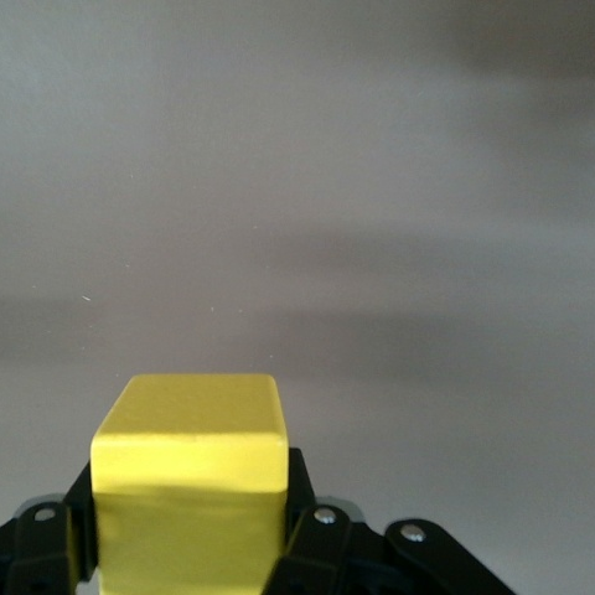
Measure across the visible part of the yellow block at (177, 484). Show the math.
Physical size ≈ 5.3 cm
Endpoints: (93, 484), (286, 484)
Size in pixels = 286 - 93 = 193 px
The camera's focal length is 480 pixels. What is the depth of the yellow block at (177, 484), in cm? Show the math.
Distance = focal length × physical size / size in pixels = 480 × 5.3 / 193 = 13.2 cm
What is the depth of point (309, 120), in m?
0.345
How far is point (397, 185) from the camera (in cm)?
36.1
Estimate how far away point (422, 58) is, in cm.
33.5
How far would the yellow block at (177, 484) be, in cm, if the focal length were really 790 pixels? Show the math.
Distance = focal length × physical size / size in pixels = 790 × 5.3 / 193 = 21.7 cm
